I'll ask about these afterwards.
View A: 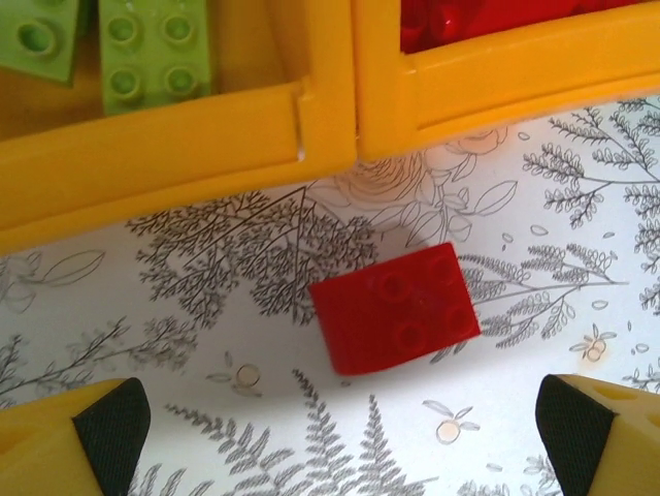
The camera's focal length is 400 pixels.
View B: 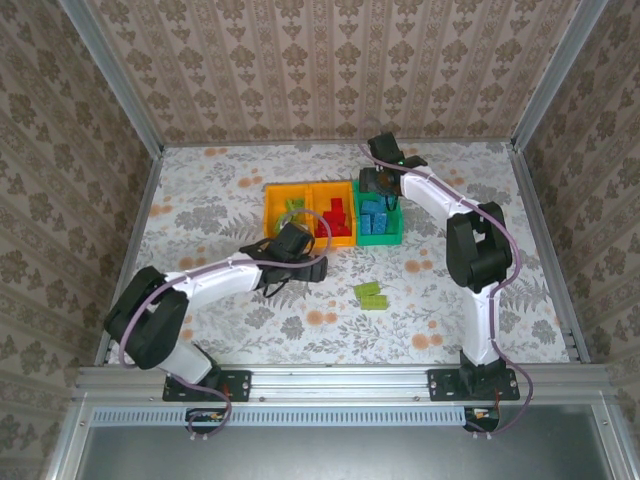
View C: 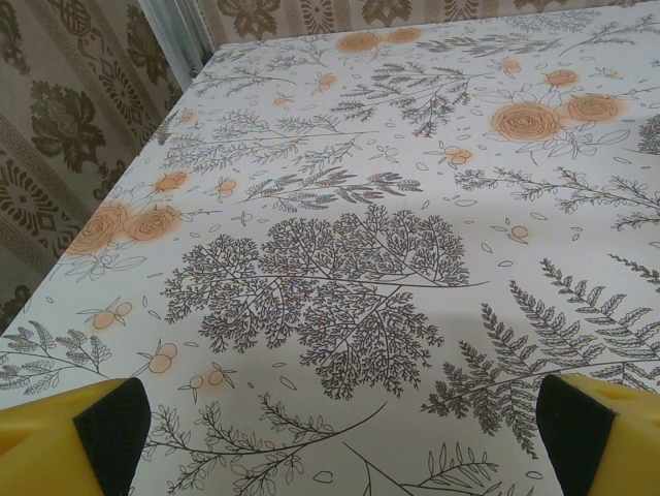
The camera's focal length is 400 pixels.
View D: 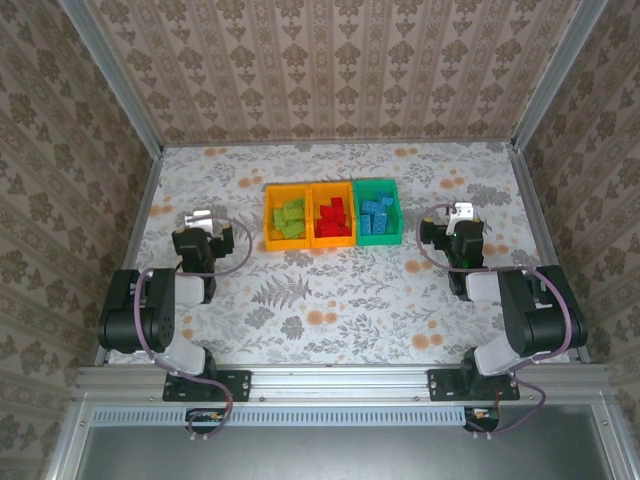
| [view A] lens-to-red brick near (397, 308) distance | 0.124 meters |
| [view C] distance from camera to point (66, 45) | 0.315 meters |
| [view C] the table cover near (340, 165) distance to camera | 0.254 meters |
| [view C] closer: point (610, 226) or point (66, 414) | point (66, 414) |
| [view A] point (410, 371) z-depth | 0.142 meters |
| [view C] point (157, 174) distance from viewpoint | 0.284 meters |
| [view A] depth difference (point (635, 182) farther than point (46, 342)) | 0.029 meters |
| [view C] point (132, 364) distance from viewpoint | 0.188 meters |
